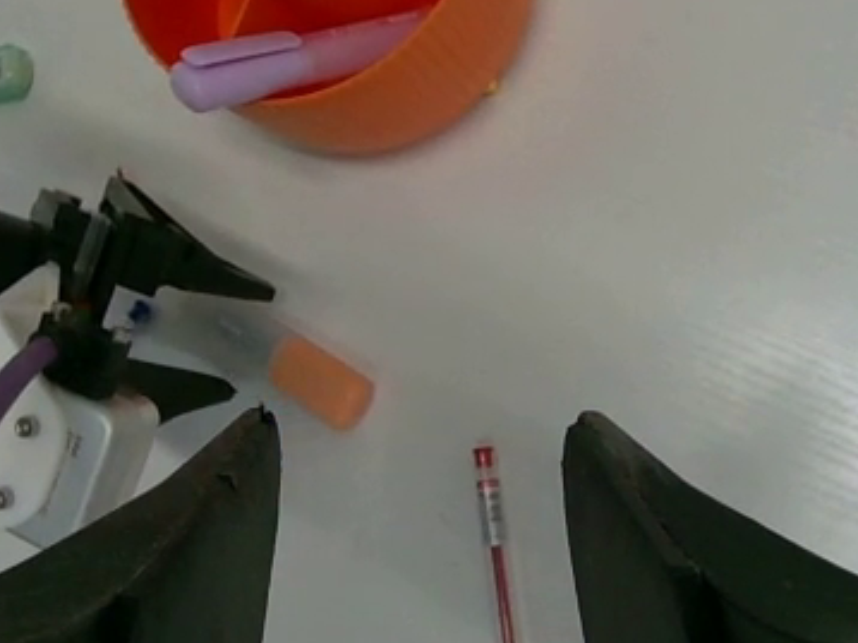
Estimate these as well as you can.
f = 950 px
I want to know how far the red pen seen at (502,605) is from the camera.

14.4 in

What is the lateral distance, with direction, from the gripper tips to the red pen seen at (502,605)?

1.1 in right

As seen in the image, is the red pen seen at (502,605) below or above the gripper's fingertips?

below

